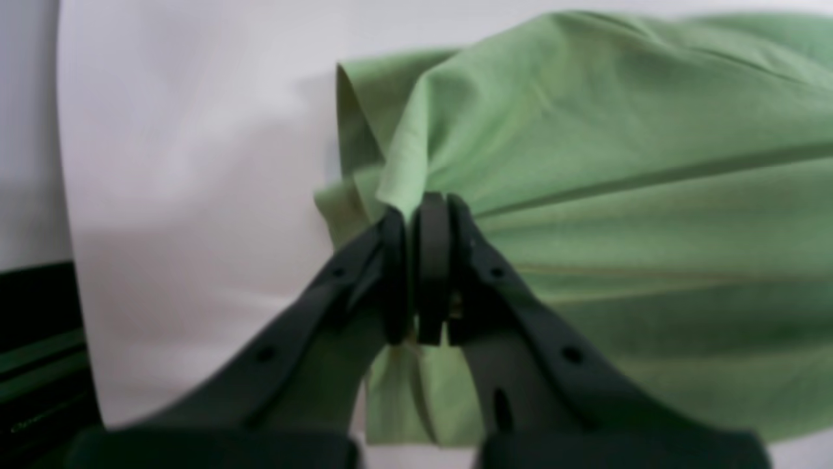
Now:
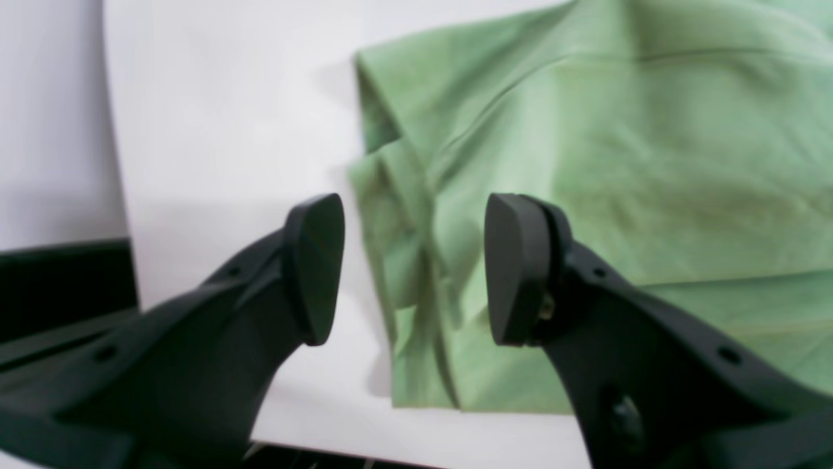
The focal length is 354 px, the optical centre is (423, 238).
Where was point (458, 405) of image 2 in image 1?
[435, 440]
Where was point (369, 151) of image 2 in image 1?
[344, 175]
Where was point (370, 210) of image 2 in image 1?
[346, 235]
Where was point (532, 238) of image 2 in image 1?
moved
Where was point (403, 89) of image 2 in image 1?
[384, 110]
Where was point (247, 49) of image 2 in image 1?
[214, 54]
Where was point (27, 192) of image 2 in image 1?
out of view
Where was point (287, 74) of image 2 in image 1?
[259, 85]
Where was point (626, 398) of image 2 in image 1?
on the gripper
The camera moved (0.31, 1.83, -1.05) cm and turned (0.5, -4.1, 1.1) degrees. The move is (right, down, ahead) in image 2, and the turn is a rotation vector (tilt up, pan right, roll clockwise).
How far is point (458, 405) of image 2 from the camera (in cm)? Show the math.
In image 1: (435, 440)
Lens distortion: small
Without the rotation = (435, 440) rotated by (-0.5, 4.1, -1.1) degrees = (465, 445)
Disparity in y = 445 - 405 = 40 px
Pixels from centre = 445 - 238 = 207 px
Depth = (focal length * move down - pixels from centre * move ahead) / disparity = (354 * 1.83 - 207 * (-1.05)) / 40 = (647.82 - (-217.35)) / 40 = 865.17 / 40 = 21.6 cm
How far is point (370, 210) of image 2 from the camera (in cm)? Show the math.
In image 1: (346, 235)
Lens distortion: small
Without the rotation = (346, 235) rotated by (-0.5, 4.1, -1.1) degrees = (372, 239)
Disparity in y = 239 - 210 = 29 px
Pixels from centre = 239 - 238 = 1 px
Depth = (focal length * move down - pixels from centre * move ahead) / disparity = (354 * 1.83 - 1 * (-1.05)) / 29 = (647.82 - (-1.05)) / 29 = 648.87 / 29 = 22.4 cm
